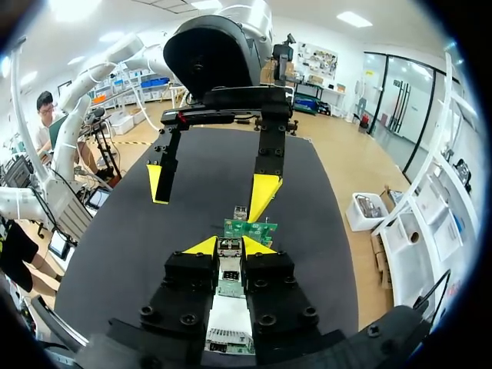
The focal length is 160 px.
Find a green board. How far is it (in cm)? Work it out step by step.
Pixel: (234, 228)
Edges: (224, 230), (269, 234)
Size in the image = sqrt((269 - 224)^2 + (234 - 230)^2) = 45 px
Real size ≈ 6.0 cm
Depth = focal length * real size / size in the image = 160 * 6.0 / 45 = 21.3 cm
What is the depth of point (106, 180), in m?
1.410
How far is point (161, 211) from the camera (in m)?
0.367
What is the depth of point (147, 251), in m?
0.283
